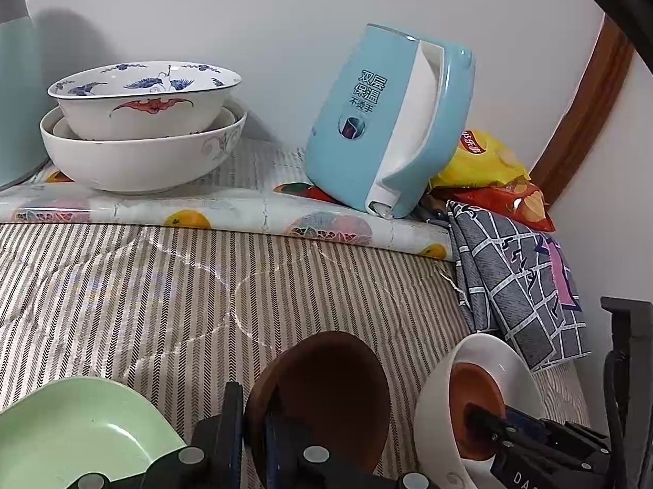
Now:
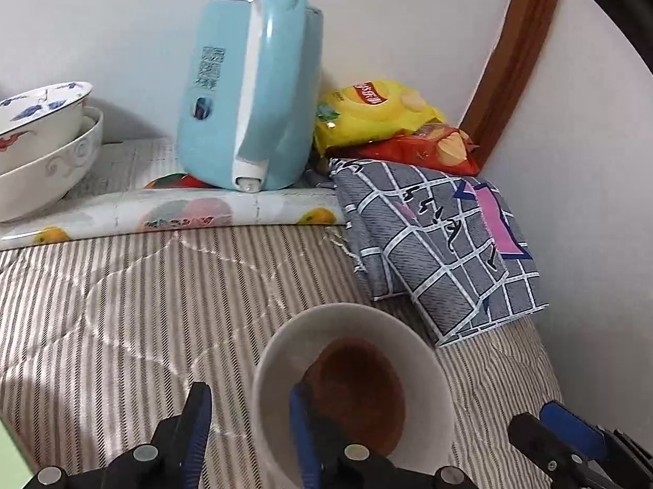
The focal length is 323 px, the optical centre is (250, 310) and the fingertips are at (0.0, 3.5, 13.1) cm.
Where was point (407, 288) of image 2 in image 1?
[505, 325]
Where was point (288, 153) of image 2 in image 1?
[416, 188]
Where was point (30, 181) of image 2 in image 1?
[178, 155]
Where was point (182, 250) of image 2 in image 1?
[324, 261]
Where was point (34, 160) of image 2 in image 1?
[193, 133]
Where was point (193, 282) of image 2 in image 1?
[339, 296]
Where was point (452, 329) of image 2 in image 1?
[538, 364]
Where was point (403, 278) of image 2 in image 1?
[504, 317]
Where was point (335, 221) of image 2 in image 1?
[445, 257]
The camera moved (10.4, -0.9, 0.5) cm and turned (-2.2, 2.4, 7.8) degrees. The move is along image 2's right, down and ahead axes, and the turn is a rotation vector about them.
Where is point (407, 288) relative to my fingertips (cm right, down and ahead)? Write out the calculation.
Match in image 1: (505, 325)
Lens distortion: too large to triangulate
Depth by eye ≈ 23.8 cm
Right of the camera ≈ 12.7 cm
Down from the camera ≈ -1.8 cm
From the fingertips = (right, down, depth) − fingertips = (12.7, -1.8, 23.8) − (0.0, 3.5, 13.1) = (12.7, -5.3, 10.7) cm
If I closed now, would that point be between the fingertips? no
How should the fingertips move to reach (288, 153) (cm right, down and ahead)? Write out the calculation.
Match in image 1: (416, 188)
Lens distortion: too large to triangulate
Depth by eye ≈ 28.5 cm
Right of the camera ≈ 3.8 cm
Down from the camera ≈ -15.2 cm
From the fingertips = (right, down, depth) − fingertips = (3.8, -15.2, 28.5) − (0.0, 3.5, 13.1) = (3.8, -18.7, 15.4) cm
If I closed now, would that point be between the fingertips? no
